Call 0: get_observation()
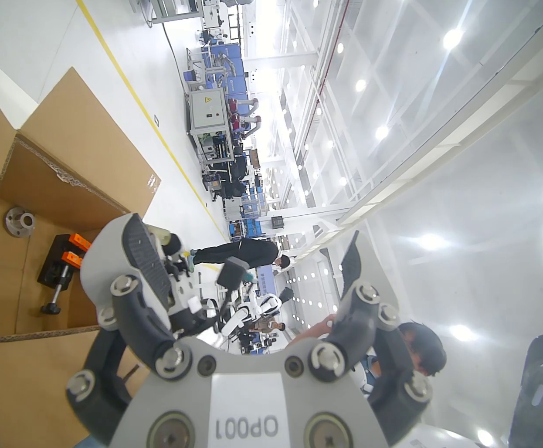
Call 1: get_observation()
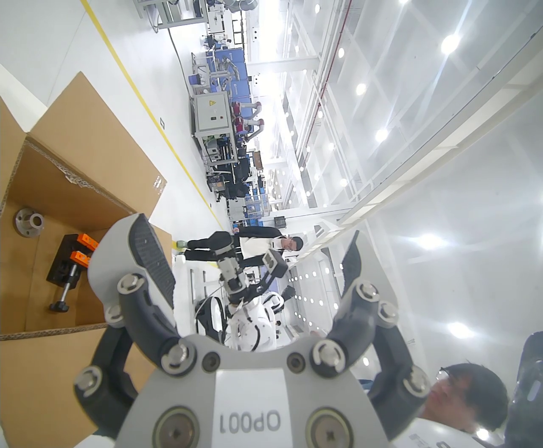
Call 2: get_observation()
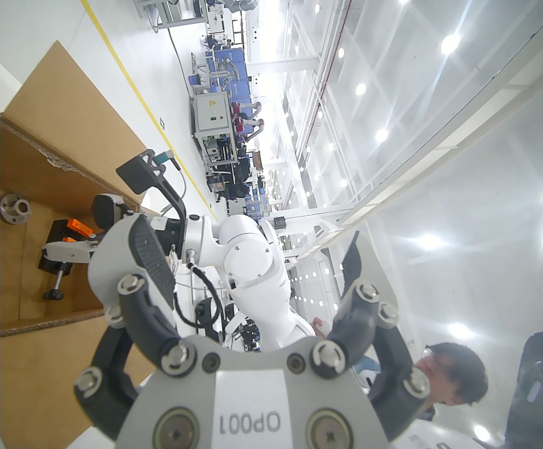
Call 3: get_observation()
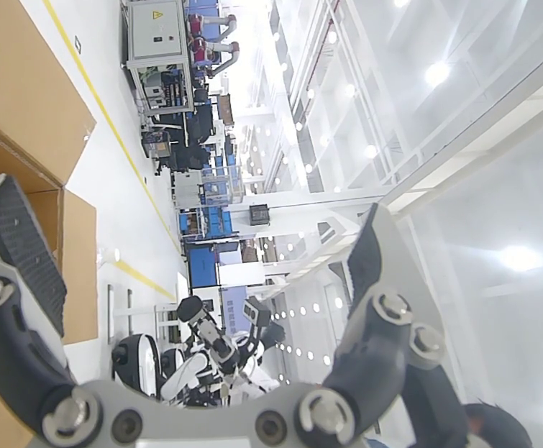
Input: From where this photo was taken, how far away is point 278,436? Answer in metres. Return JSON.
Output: {"result_m": 0.07}
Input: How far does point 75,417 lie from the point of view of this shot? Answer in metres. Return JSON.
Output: {"result_m": 0.06}
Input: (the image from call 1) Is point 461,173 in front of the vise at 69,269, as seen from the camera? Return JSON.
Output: {"result": false}
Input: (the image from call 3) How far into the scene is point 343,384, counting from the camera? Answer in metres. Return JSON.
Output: {"result_m": 0.08}
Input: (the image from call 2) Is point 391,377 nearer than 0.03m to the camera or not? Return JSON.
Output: {"result": false}
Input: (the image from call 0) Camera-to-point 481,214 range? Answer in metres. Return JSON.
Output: {"result_m": 2.63}
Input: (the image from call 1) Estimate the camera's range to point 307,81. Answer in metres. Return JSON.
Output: {"result_m": 6.10}
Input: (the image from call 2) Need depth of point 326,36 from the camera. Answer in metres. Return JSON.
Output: {"result_m": 4.92}
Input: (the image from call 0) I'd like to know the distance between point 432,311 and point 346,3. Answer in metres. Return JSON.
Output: {"result_m": 6.48}
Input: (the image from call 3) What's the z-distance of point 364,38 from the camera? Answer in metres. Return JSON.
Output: {"result_m": 5.59}
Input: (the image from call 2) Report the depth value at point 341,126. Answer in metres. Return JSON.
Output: {"result_m": 5.02}
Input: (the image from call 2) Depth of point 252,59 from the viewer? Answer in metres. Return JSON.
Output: {"result_m": 5.66}
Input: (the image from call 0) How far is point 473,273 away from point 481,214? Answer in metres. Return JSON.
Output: {"result_m": 0.81}
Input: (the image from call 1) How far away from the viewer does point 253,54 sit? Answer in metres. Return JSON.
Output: {"result_m": 5.96}
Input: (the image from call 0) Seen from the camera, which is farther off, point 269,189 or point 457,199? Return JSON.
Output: {"result": "point 269,189"}
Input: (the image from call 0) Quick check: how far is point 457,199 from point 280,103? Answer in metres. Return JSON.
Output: {"result_m": 5.93}
